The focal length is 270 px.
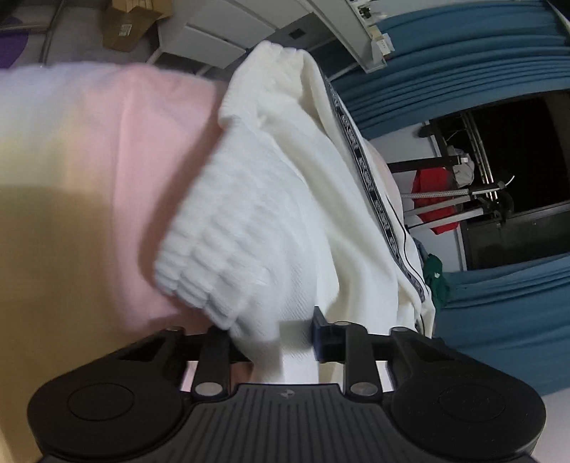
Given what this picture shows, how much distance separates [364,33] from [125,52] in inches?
45.22

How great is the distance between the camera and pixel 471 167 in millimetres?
1977

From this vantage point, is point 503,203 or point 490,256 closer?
point 503,203

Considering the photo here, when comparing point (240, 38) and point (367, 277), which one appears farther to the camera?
point (240, 38)

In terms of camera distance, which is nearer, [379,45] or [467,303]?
[379,45]

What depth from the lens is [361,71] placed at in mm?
1542

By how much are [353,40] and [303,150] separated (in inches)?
52.21

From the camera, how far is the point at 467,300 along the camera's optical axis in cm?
165.8

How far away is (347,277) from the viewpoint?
24.7cm

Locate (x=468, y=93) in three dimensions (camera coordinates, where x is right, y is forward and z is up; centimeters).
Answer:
(124.7, 127.8, 106.6)

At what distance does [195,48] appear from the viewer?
821mm

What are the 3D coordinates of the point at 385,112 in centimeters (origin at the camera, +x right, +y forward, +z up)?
(69.8, 161.1, 95.9)

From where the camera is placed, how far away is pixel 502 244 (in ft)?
5.487

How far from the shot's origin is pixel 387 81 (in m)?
1.510

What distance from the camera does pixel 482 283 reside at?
1553 mm

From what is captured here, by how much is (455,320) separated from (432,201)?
1.013 meters

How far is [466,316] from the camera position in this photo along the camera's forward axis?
1.670 meters

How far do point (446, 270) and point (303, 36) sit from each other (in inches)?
80.11

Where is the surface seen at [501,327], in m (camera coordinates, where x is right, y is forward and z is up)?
(1.679, 1.514, -0.612)

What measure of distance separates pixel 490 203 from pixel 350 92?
1.226m

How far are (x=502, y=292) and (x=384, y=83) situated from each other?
68.83 inches

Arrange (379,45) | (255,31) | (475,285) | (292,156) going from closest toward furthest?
(292,156)
(255,31)
(379,45)
(475,285)

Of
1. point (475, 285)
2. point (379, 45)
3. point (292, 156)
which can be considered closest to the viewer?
point (292, 156)
